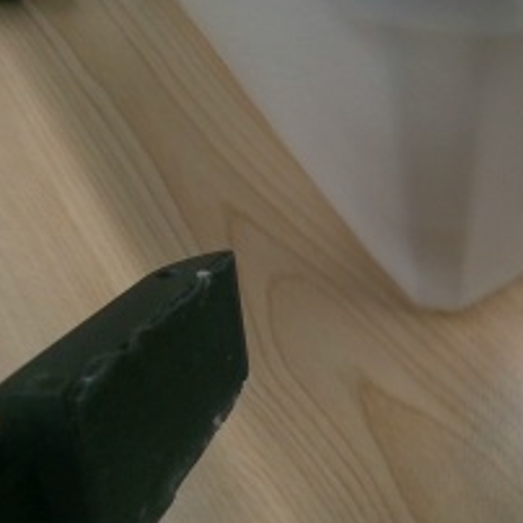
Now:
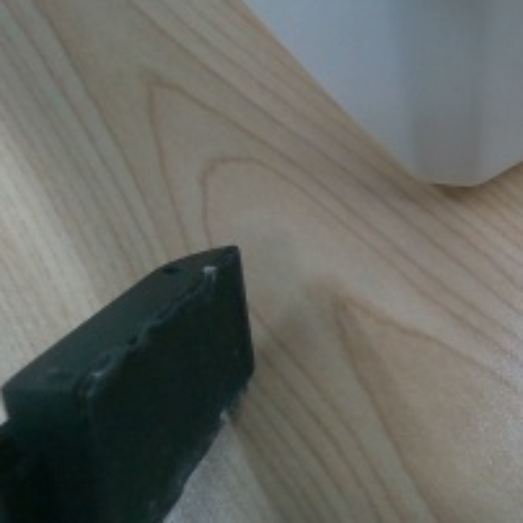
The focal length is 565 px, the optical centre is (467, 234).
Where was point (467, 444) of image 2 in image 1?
[442, 484]
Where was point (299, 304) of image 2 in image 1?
[335, 385]
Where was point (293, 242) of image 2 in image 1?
[332, 340]
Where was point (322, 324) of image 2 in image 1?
[350, 400]
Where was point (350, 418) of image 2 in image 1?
[368, 464]
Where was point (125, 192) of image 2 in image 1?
hidden
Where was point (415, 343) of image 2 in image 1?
[412, 415]
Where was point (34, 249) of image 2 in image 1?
hidden
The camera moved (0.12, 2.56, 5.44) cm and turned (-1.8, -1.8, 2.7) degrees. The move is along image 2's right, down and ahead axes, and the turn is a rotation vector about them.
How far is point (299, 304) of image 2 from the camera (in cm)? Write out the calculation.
Same point in image 1: (335, 385)
Lens distortion: small
With the camera's turn undone = (335, 385) rotated by (1.8, 1.8, -2.7) degrees = (361, 371)
Parallax in y = 371 - 304 = 67 px
Pixels from centre = 371 - 234 = 137 px
Depth = (focal length * move down - pixels from centre * move ahead) / parallax = (565 * 2.56 - 137 * 5.44) / 67 = (1446.4 - 745.28) / 67 = 701.12 / 67 = 10.5 cm
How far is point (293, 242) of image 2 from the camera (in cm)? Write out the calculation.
Same point in image 1: (332, 340)
Lens distortion: small
With the camera's turn undone = (332, 340) rotated by (1.8, 1.8, -2.7) degrees = (356, 327)
Parallax in y = 327 - 242 = 85 px
Pixels from centre = 327 - 234 = 93 px
Depth = (focal length * move down - pixels from centre * move ahead) / parallax = (565 * 2.56 - 93 * 5.44) / 85 = (1446.4 - 505.92) / 85 = 940.48 / 85 = 11.1 cm
